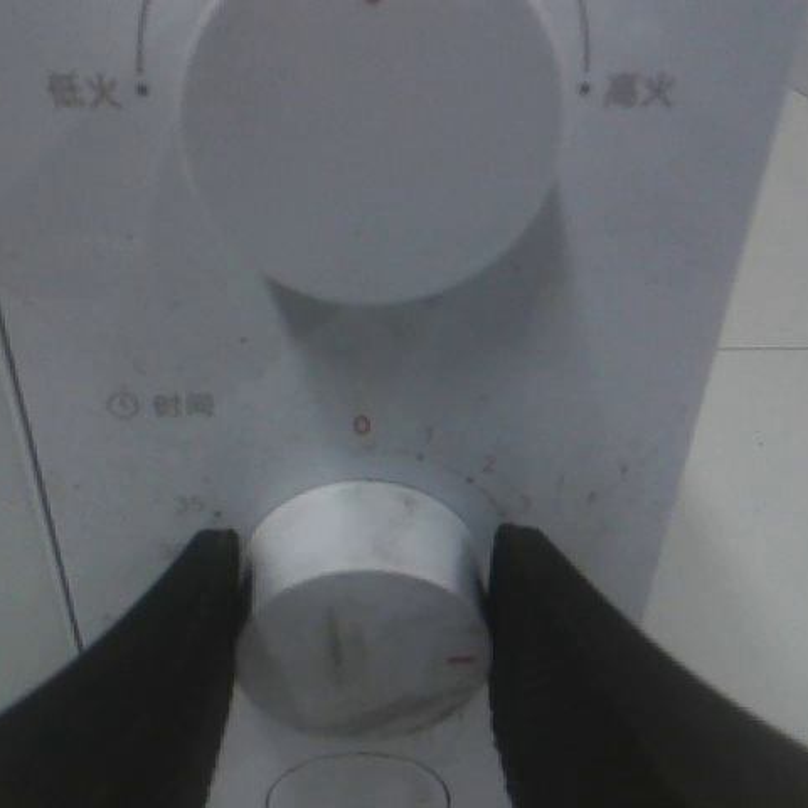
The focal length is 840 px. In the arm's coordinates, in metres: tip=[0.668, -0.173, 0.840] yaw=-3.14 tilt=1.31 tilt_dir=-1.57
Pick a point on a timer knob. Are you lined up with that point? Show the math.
Timer knob: pixel (362, 615)
Spot straight below the gripper: (362, 590)
Offset right in the picture ≈ 0.000 m
Offset up in the picture ≈ -0.007 m
Picture right, in the arm's axes = (cos(yaw), sin(yaw)) = (cos(-3.14), sin(-3.14)) = (-1.000, -0.002)
Picture up, in the arm's axes = (-sin(yaw), cos(yaw)) = (0.002, -1.000)
Move = offset right × picture right + offset up × picture up = 0.000 × (-1.000, -0.002) + (-0.007) × (0.002, -1.000) = (0.000, 0.007) m
Target = tip + move = (0.668, -0.173) + (0.000, 0.007) = (0.668, -0.166) m
Length of the move = √(0.000² + 0.007²) = 0.007 m
Lined up (within 0.02 m)? 0.007 < 0.02, so yes
